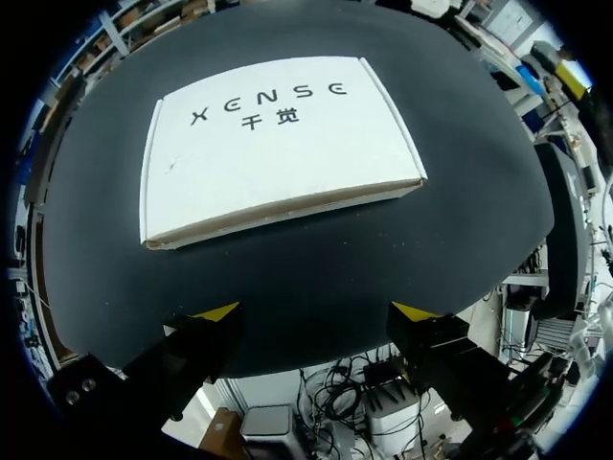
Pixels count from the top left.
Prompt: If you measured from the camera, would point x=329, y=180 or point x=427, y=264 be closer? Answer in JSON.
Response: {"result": "point x=329, y=180"}

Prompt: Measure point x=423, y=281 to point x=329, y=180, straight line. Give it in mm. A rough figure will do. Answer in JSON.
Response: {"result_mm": 119}

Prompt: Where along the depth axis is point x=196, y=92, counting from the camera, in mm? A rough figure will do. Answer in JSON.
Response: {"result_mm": 114}

